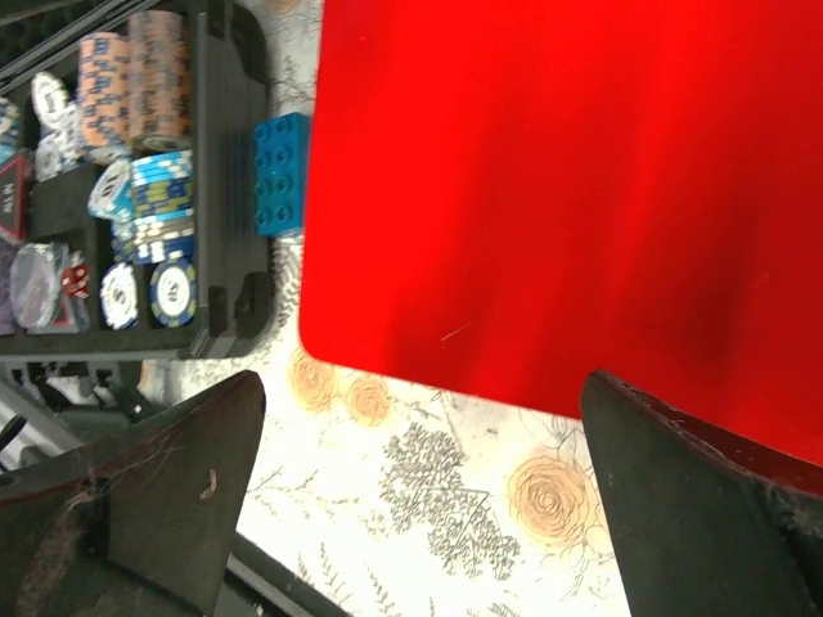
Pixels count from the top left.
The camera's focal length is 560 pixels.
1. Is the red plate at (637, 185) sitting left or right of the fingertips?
Right
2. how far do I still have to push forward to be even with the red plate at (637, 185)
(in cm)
5 cm
